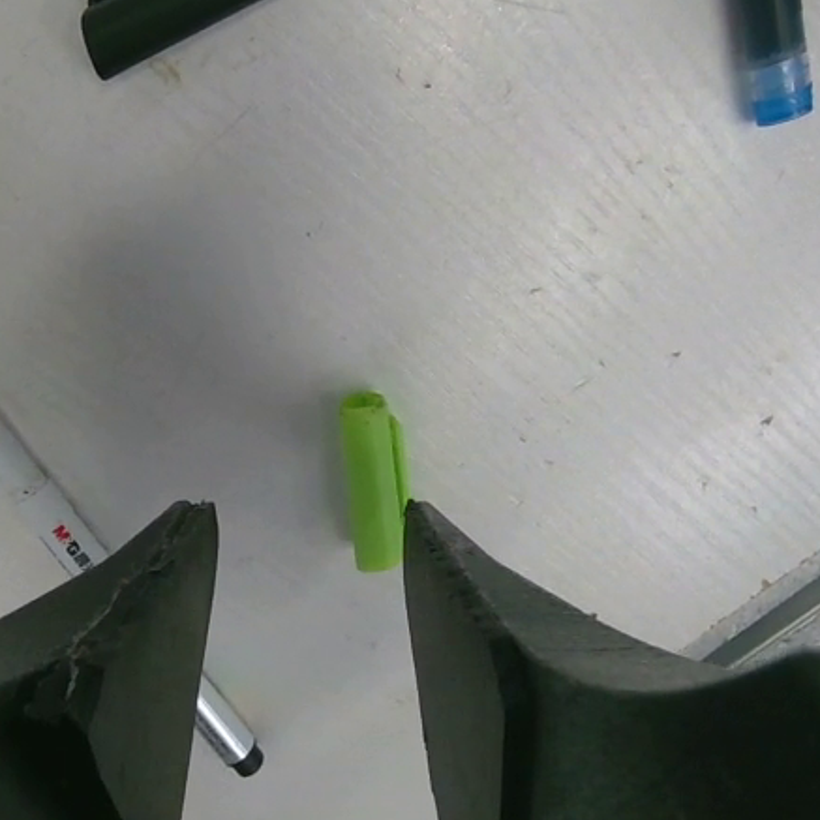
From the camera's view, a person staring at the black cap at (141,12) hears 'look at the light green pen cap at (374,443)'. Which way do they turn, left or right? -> right
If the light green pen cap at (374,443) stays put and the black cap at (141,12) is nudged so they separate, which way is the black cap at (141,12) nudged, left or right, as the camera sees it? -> left
